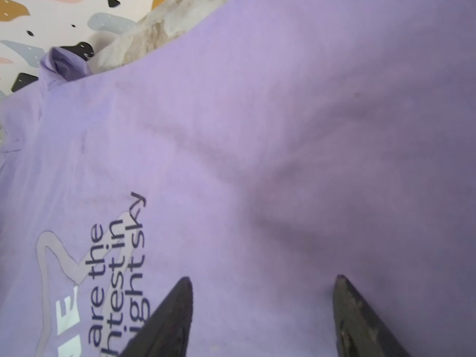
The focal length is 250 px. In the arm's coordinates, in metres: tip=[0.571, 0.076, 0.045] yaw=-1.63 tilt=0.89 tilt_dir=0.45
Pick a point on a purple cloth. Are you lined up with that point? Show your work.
Purple cloth: at (374, 129)
Where the gripper would land if lowered vertically: (281, 280)
Gap right in the image: about 0.046 m
Gap up in the image: about 0.058 m
Image right, in the arm's axes = (cos(yaw), sin(yaw)) = (cos(-1.63), sin(-1.63)) = (-0.059, -0.998)
Image up, in the arm's axes = (-sin(yaw), cos(yaw)) = (0.998, -0.059)
Move = gap right * image right + gap up * image up = 0.046 * (-0.059, -0.998) + 0.058 * (0.998, -0.059) = (0.055, -0.049) m
Goal = tip + move = (0.571, 0.076) + (0.055, -0.049) = (0.626, 0.027) m
Length of the move = sqrt(0.055^2 + (-0.049)^2) = 0.074 m
Lined up (within 0.02 m)? 0.074 >= 0.02, so no
